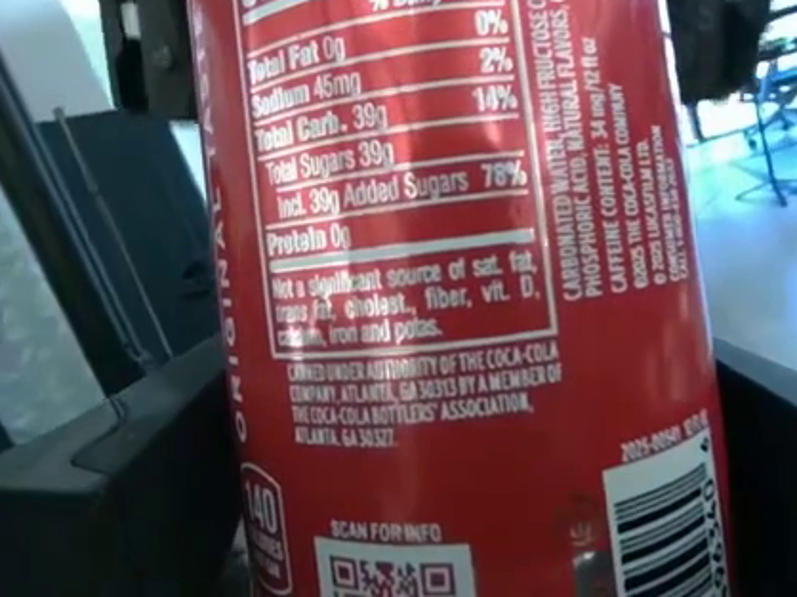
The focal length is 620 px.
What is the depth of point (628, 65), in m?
0.07
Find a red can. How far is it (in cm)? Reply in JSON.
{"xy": [475, 407], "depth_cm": 6.3}
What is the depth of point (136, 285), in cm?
323.4
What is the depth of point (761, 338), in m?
2.47
